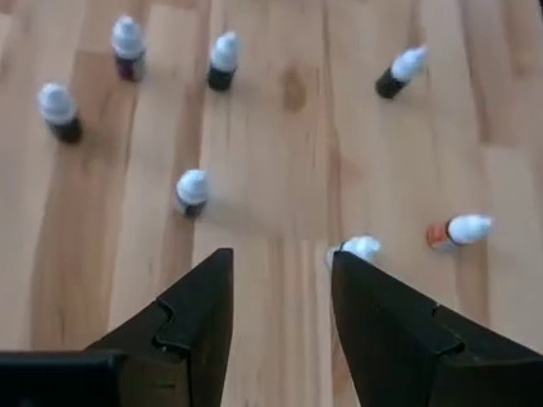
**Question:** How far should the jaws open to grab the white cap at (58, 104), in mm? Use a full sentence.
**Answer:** The white cap at (58, 104) is roughly 18 millimeters across.

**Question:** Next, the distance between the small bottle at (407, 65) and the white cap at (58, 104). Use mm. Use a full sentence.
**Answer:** The 3D distance between the small bottle at (407, 65) and the white cap at (58, 104) comes to 229 millimeters.

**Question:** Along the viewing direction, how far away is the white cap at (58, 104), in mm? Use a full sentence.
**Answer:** Relative to the camera, the white cap at (58, 104) sits at a depth of 225 millimeters.

